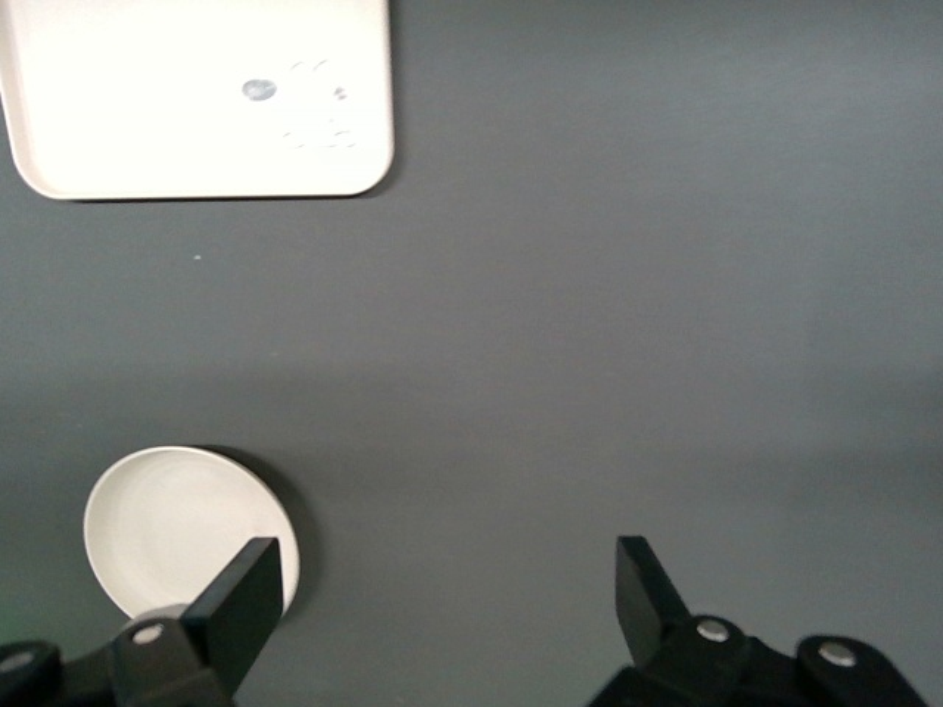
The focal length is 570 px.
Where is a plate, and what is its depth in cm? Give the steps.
Position in the image: (171, 511)
Endpoints: (84, 534), (290, 526)
Size in pixels = √((290 − 84)² + (534 − 526)²) = 206 px
Real size ≈ 19.3 cm
Depth = focal length × real size ÷ size in pixels = 570 × 19.3 ÷ 206 = 53.4 cm
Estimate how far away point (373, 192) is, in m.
0.45
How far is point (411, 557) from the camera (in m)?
0.52
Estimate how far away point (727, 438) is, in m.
0.47
